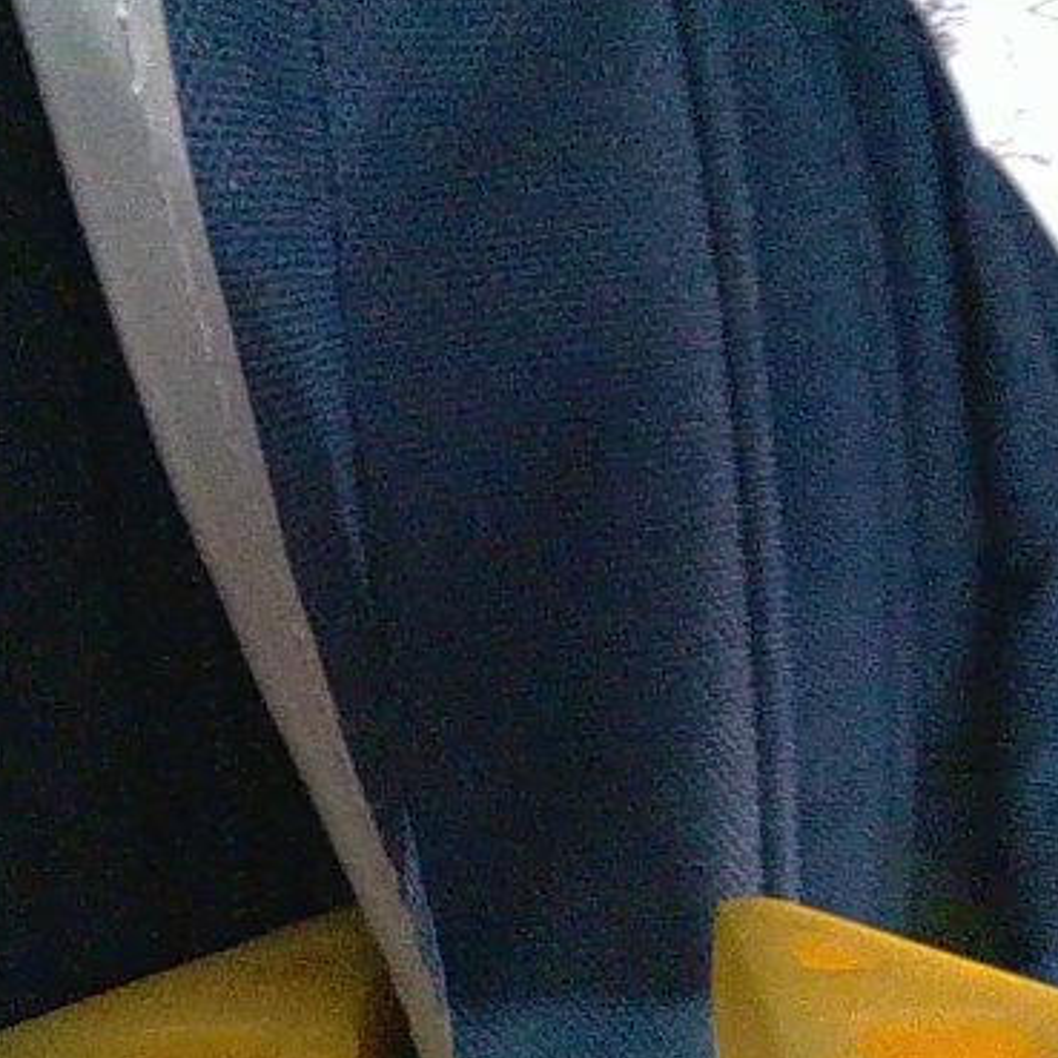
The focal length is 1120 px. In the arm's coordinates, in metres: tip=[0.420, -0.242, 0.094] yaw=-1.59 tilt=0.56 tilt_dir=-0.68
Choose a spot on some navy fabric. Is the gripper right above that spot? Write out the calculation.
Navy fabric: pixel (749, 546)
Where the gripper would land: (567, 949)
Error right in the picture ≈ 0.017 m
Error up in the picture ≈ 0.033 m
Picture right, in the arm's axes = (cos(yaw), sin(yaw)) = (cos(-1.59), sin(-1.59)) = (-0.019, -1.000)
Picture up, in the arm's axes = (-sin(yaw), cos(yaw)) = (1.000, -0.019)
Move = error right · picture right + error up · picture up = 0.017 · (-0.019, -1.000) + 0.033 · (1.000, -0.019) = (0.033, -0.018) m
Target = tip + move = (0.420, -0.242) + (0.033, -0.018) = (0.453, -0.260) m
Length of the move = √(0.033² + (-0.018)²) = 0.038 m
Lined up (within 0.02 m)? 0.038 ≥ 0.02, so no
